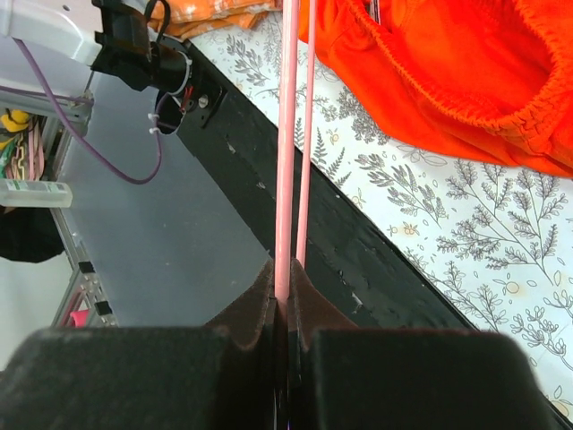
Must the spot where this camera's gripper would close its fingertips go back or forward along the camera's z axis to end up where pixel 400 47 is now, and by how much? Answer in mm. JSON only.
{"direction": "forward", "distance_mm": 127}

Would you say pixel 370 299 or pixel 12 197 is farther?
pixel 12 197

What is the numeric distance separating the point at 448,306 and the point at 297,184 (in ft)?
0.68

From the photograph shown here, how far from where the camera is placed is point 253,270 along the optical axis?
1.502ft

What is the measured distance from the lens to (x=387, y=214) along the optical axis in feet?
1.14

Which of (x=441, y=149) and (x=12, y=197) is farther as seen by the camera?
(x=12, y=197)

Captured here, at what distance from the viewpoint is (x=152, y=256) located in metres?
0.61

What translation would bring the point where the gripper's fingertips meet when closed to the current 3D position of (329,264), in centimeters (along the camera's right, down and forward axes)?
(4.9, 3.1, 23.9)

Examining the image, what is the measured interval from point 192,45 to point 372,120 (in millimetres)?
343

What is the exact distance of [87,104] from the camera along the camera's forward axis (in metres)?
0.76

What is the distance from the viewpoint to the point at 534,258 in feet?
0.90

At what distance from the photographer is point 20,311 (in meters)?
1.58

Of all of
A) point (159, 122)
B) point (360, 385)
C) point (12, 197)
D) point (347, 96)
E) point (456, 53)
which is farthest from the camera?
point (12, 197)

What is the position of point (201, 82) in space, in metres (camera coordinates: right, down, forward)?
(-0.126, -0.201, 0.518)

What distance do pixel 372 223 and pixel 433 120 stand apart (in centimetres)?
11.3

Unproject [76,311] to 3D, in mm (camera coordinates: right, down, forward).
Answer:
(-476, 209, 789)

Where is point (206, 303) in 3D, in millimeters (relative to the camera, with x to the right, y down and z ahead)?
(-118, 124, 517)

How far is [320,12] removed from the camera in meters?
0.33

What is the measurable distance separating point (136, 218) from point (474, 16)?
0.58 meters

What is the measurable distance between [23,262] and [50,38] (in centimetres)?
164.1

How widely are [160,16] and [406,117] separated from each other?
1.403 feet

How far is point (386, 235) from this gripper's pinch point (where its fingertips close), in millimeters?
223

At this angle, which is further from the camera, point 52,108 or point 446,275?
point 52,108

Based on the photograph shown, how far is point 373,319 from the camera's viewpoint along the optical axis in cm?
35.6

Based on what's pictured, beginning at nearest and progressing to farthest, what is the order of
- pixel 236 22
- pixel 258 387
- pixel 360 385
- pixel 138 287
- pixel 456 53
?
pixel 360 385
pixel 258 387
pixel 456 53
pixel 236 22
pixel 138 287

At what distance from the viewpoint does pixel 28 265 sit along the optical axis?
65.97 inches

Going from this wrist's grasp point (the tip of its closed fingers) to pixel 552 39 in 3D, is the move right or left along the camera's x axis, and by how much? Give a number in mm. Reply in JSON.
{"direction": "right", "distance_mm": 151}
